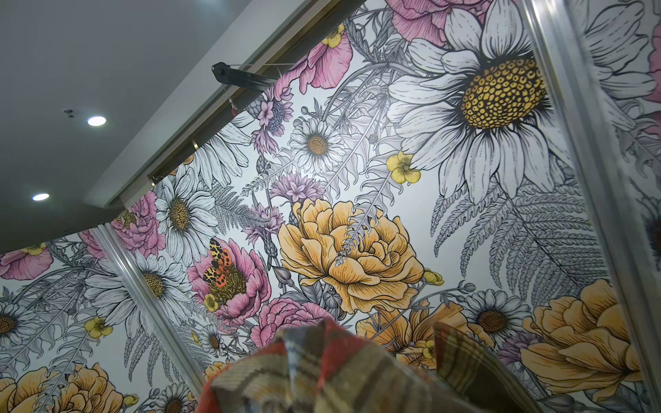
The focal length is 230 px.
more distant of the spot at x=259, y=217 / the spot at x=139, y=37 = the spot at x=139, y=37
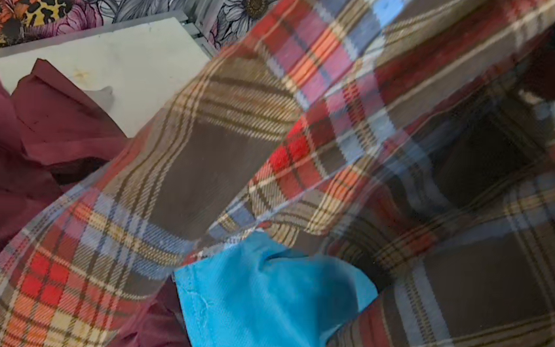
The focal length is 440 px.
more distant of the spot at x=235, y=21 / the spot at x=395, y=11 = the spot at x=235, y=21
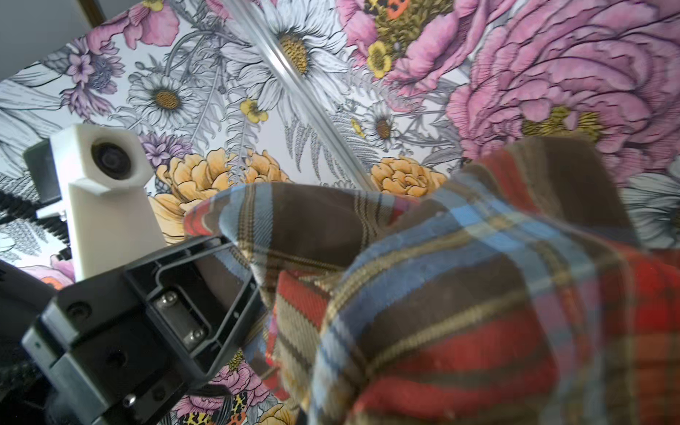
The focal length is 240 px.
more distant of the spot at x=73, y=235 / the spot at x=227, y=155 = the spot at x=227, y=155
